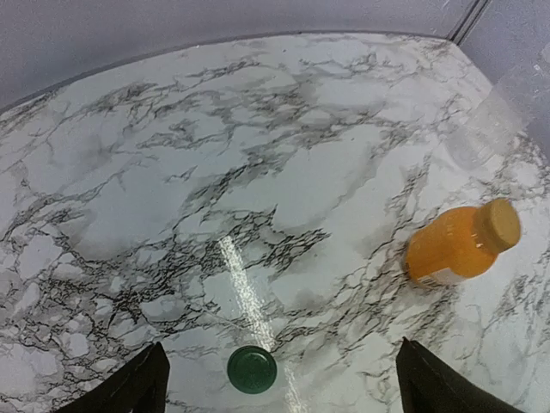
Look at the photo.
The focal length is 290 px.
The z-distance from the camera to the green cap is 20.6 centimetres.
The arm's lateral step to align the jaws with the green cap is 2.4 centimetres left.
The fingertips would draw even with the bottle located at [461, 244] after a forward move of 10.6 centimetres.
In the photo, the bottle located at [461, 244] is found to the right of the gripper.
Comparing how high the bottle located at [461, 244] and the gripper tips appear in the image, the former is higher.
